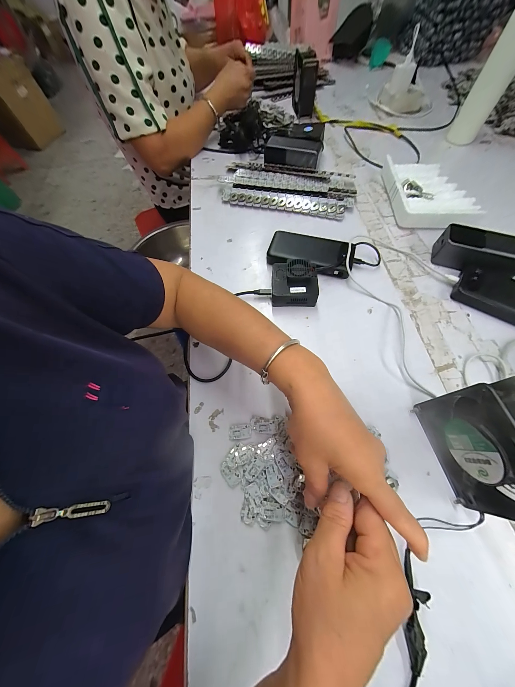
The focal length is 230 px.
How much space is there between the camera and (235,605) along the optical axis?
0.243 meters

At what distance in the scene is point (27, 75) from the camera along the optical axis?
1625 millimetres

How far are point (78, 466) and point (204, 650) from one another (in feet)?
0.779

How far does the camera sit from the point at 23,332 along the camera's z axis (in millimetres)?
152

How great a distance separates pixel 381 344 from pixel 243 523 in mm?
315

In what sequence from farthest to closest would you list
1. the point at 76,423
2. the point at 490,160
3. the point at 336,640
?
the point at 490,160, the point at 76,423, the point at 336,640

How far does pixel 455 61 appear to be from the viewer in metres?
0.898

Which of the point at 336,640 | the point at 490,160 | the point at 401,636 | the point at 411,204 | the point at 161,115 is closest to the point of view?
the point at 336,640

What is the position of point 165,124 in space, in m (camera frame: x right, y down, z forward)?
(-0.214, -0.510, 0.534)

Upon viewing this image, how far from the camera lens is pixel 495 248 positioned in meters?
0.384

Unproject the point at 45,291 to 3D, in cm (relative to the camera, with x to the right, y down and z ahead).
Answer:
(-15.2, -3.8, 16.5)

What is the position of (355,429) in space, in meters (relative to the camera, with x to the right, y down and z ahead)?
(0.079, 0.070, 0.187)

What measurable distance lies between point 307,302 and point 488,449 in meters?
0.278

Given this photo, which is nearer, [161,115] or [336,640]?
[336,640]

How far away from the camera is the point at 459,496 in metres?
0.268

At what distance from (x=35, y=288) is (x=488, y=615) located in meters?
0.504

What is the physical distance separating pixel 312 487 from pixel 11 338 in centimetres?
25.2

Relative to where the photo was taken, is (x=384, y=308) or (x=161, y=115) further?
(x=161, y=115)

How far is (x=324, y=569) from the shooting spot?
0.514 feet

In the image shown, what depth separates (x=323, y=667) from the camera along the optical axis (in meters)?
0.133

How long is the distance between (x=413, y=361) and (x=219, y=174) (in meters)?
0.607

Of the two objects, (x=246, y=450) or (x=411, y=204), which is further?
(x=411, y=204)

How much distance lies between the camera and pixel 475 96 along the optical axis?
55.2 centimetres
